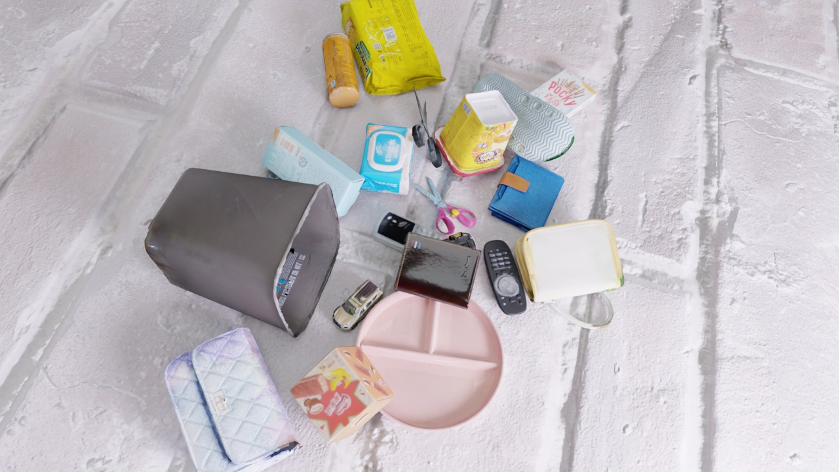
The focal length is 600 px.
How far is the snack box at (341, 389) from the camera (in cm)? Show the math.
Edge pixels: (308, 417), (375, 367)
Real span parallel to the image plane ≈ 11.8 cm
Span in pixels = √((375 - 308)² + (417 - 367)²) = 84 px
Depth = focal length × real span / span in pixels = 600 × 11.8 / 84 = 84.3 cm
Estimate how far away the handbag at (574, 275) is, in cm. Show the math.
Edge pixels: (520, 274), (623, 274)
Real span parallel to the image plane ≈ 17.1 cm
Span in pixels = 623 - 520 = 103 px
Depth = focal length × real span / span in pixels = 600 × 17.1 / 103 = 99.6 cm
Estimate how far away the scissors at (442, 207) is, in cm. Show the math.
Edge pixels: (414, 183), (470, 228)
Real span parallel to the image plane ≈ 12.5 cm
Span in pixels = √((470 - 414)² + (228 - 183)²) = 72 px
Depth = focal length × real span / span in pixels = 600 × 12.5 / 72 = 104.2 cm
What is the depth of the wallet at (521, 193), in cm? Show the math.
Edge pixels: (539, 165), (512, 225)
Real span parallel to the image plane ≈ 11.7 cm
Span in pixels = √((539 - 512)² + (225 - 165)²) = 66 px
Depth = focal length × real span / span in pixels = 600 × 11.7 / 66 = 106.4 cm
